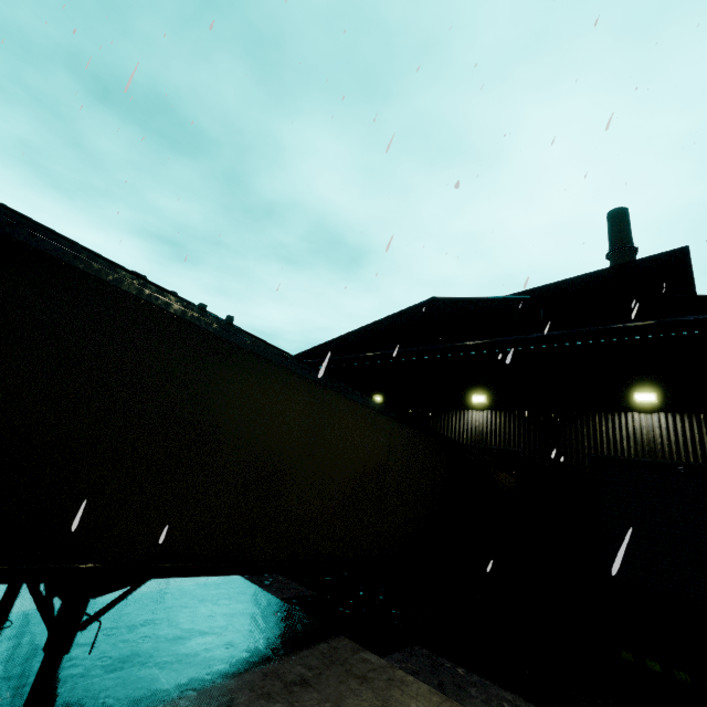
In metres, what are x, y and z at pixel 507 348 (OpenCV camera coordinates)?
(3.31, -0.11, 7.60)

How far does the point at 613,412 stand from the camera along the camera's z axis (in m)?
11.0

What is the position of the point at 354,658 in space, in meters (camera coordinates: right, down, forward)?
(0.01, 4.14, 4.79)

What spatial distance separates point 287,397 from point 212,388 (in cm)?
114

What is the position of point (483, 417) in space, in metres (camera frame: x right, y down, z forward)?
(4.99, 2.44, 13.59)

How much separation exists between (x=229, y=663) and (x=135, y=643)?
1.24 m

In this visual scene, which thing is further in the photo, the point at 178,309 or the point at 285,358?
the point at 285,358

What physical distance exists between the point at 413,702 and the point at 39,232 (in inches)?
247

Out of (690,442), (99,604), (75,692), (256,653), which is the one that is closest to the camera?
(75,692)

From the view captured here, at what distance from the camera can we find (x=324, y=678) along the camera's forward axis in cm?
427

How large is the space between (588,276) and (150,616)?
51.3ft

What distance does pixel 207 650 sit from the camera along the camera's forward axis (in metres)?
4.52

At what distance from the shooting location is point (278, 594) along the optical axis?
809 centimetres

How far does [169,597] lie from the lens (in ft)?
19.2

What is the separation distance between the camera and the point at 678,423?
9977 mm

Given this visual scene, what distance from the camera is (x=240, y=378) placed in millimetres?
4547

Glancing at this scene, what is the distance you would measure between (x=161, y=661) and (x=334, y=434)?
340cm

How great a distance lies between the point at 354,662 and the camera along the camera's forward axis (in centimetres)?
471

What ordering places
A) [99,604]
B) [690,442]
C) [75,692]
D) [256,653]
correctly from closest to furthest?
[75,692]
[256,653]
[99,604]
[690,442]

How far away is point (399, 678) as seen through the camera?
4.48 m

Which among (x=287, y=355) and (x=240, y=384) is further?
(x=287, y=355)

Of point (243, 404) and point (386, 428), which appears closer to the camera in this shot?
point (243, 404)

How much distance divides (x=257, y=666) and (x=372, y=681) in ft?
4.67
